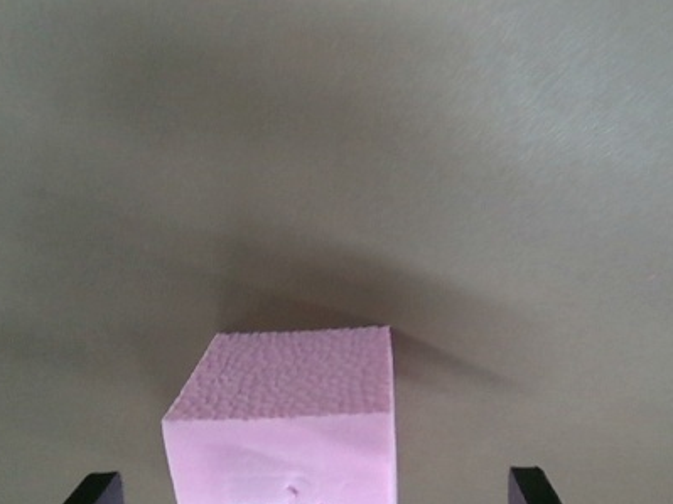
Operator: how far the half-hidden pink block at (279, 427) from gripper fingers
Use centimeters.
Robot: approximately 2.0 cm
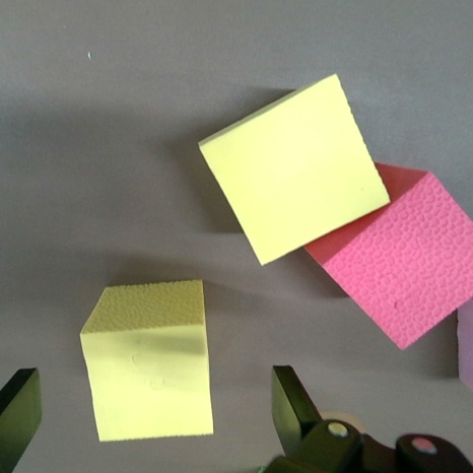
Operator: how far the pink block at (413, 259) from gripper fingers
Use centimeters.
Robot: approximately 12.4 cm
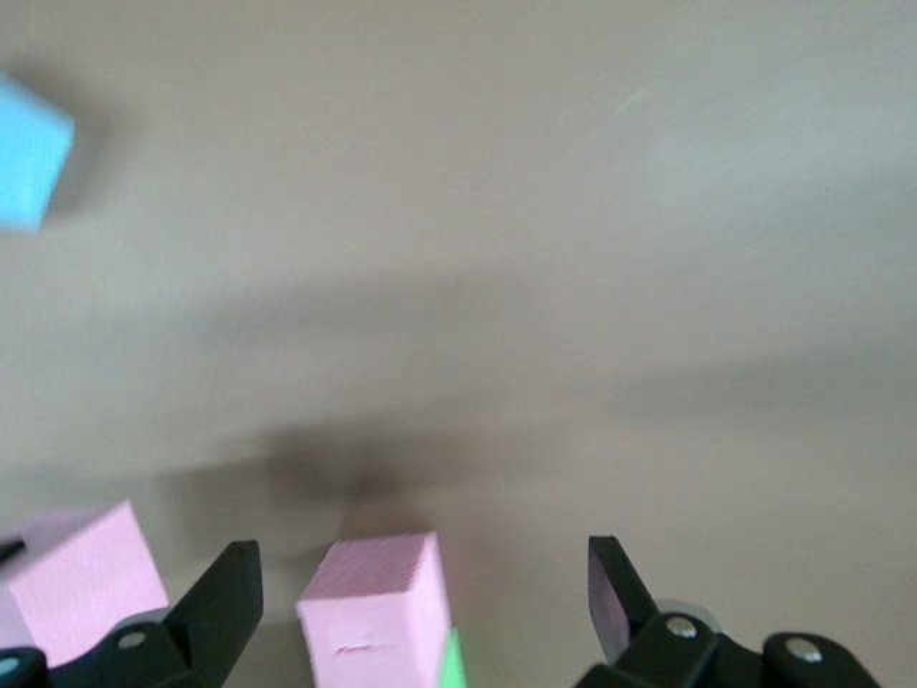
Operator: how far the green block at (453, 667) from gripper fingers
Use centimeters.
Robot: approximately 20.0 cm
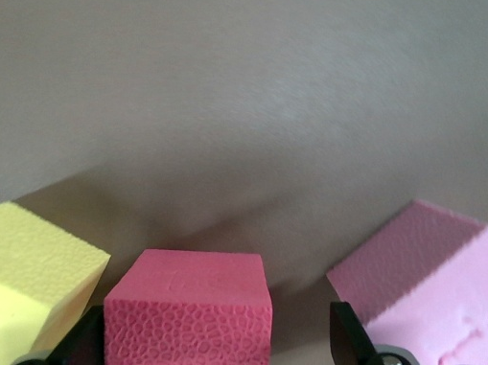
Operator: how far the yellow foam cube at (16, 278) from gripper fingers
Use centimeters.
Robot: approximately 8.2 cm
